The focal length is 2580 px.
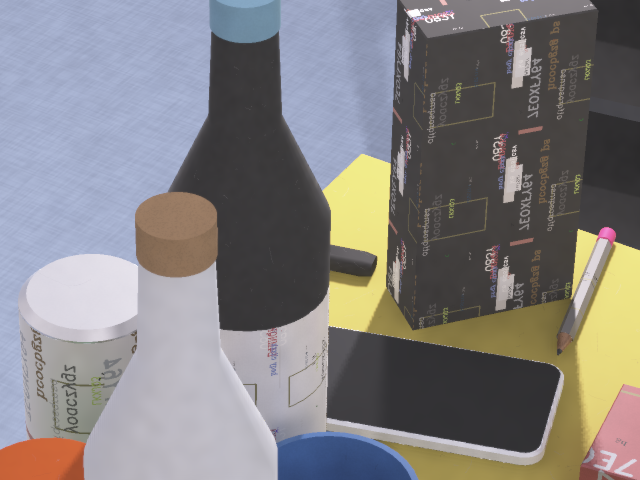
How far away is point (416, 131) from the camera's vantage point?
4.288ft

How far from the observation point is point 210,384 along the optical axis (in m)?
0.971

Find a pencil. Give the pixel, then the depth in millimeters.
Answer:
[585,288], 1393 millimeters

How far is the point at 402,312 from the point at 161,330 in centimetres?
44.3

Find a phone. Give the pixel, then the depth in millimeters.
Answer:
(440, 396), 1318 millimeters

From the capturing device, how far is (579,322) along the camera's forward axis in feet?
4.509

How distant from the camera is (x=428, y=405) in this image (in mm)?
1312

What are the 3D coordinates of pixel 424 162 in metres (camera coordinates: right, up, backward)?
(0.053, 0.039, -1.310)

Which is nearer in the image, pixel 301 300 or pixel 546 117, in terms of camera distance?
pixel 301 300

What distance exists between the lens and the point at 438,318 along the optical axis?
1375 mm

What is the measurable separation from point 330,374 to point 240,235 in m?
0.239

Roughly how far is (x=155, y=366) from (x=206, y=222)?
64 mm

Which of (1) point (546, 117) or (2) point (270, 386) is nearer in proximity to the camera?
(2) point (270, 386)

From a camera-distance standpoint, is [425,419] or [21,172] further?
[21,172]

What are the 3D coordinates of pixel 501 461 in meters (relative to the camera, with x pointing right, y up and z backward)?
(0.091, -0.111, -1.288)

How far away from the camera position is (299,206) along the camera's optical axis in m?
1.114

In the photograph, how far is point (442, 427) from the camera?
1298 millimetres

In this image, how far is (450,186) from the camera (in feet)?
4.348

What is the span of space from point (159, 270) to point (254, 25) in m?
0.164
